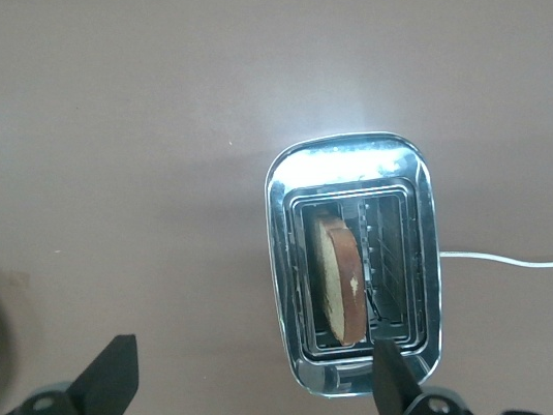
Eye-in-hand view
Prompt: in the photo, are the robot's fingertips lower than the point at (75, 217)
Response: Yes.

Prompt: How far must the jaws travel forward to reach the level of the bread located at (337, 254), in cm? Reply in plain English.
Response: In the pointing direction, the distance still to close between the jaws and the bread located at (337, 254) is 15.9 centimeters.

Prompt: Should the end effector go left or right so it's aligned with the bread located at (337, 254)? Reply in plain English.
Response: The bread located at (337, 254) is positioned to the gripper's right.

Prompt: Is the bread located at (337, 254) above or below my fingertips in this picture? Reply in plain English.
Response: In the picture, the bread located at (337, 254) is above the fingertips.

